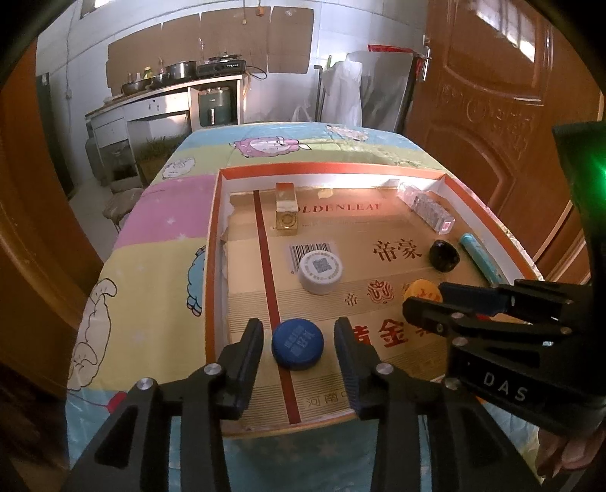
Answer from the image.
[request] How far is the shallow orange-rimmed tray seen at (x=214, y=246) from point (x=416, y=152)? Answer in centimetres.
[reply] About 47.0 centimeters.
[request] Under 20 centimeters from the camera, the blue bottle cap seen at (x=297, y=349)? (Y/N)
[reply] Y
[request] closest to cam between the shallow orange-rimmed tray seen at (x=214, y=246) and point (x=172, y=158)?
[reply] The shallow orange-rimmed tray seen at (x=214, y=246) is nearer.
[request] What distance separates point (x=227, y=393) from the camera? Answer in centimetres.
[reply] 6.9 centimeters, roughly.
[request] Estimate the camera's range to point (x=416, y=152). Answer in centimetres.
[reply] It's about 42.0 centimeters away.
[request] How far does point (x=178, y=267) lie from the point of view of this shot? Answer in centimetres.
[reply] About 16.8 centimeters.
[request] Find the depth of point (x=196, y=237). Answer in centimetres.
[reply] The depth is 19.2 centimeters.
